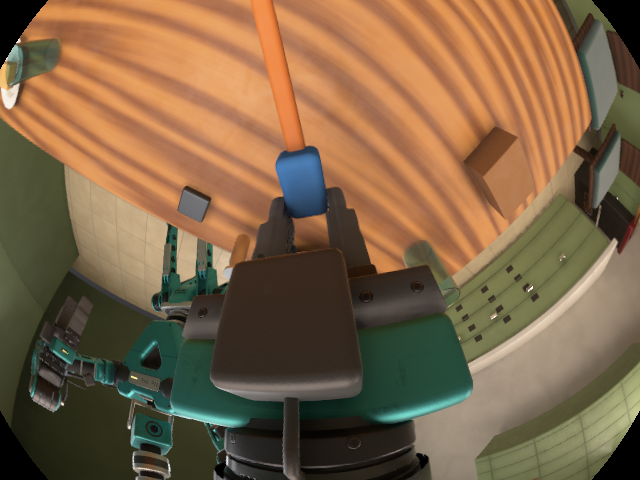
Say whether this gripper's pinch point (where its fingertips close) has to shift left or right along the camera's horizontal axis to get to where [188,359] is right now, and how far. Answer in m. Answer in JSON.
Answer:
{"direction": "left", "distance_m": 0.037}

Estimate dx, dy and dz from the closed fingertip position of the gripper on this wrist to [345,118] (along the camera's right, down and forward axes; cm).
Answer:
(3.9, -12.7, 8.4)

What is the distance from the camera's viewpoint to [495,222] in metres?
0.365

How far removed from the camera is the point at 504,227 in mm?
377

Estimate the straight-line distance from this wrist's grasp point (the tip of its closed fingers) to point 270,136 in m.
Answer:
0.152

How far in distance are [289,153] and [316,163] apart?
0.019 m

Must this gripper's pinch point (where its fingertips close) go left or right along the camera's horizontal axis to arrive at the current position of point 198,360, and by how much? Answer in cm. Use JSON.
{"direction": "left", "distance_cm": 3.3}

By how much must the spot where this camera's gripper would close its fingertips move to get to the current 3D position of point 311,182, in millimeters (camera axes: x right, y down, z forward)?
(2, -12, -28)

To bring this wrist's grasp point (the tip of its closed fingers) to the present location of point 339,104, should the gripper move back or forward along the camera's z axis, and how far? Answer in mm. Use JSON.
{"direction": "forward", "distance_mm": 71}

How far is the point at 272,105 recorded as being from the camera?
0.732ft

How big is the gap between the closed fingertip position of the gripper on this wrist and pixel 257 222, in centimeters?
20.0

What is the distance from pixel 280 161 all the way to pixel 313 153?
0.020m

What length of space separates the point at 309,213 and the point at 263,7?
0.443 feet

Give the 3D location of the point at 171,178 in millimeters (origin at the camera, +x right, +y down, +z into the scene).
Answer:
(-224, -93, 268)

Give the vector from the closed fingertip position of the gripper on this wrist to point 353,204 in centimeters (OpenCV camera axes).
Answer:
(5.8, -3.1, 16.8)

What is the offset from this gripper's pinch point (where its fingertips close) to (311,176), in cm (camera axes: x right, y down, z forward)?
(0.3, -1.5, -3.0)

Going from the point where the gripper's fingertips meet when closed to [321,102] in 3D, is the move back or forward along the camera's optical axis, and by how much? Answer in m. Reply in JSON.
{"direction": "forward", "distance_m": 0.069}

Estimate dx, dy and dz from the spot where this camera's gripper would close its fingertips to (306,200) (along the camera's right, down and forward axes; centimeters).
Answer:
(-0.1, -0.2, -2.0)

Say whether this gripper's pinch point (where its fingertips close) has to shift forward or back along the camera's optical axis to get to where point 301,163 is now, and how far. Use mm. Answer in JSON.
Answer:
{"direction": "back", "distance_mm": 36}

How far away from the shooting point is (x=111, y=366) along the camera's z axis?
1.313ft
